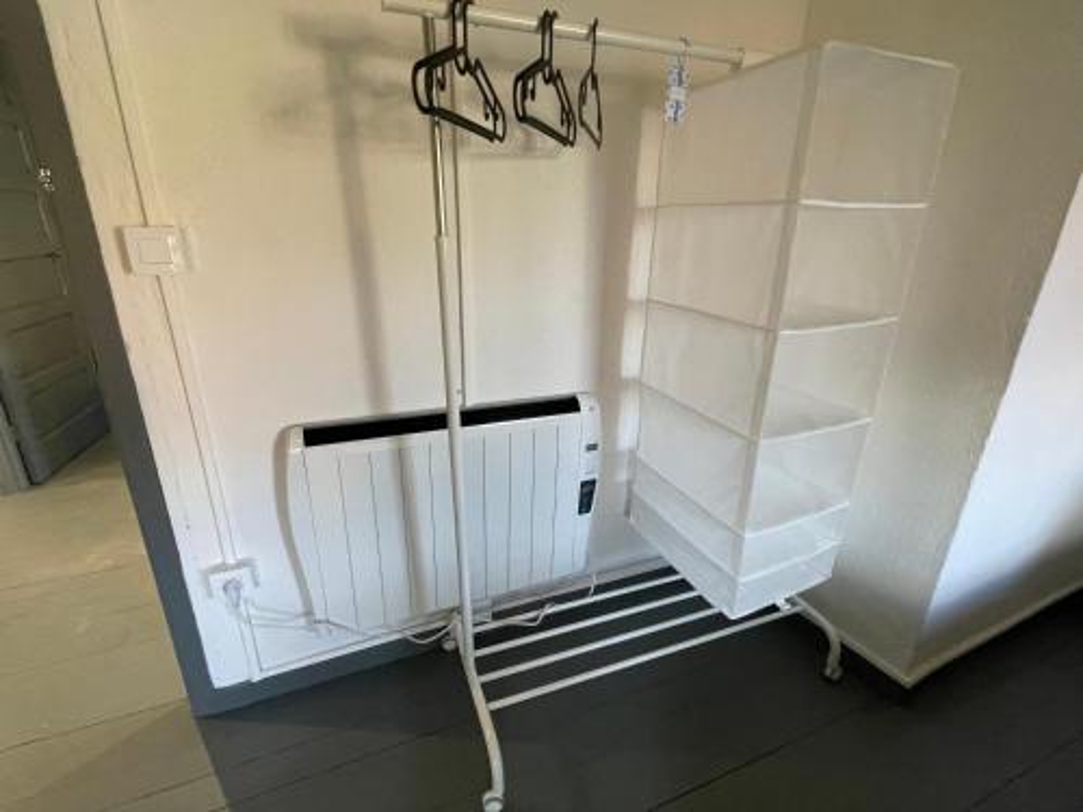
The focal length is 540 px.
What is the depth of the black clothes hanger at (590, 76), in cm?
105.5
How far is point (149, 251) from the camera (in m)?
1.007
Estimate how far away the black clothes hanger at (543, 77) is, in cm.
96.8
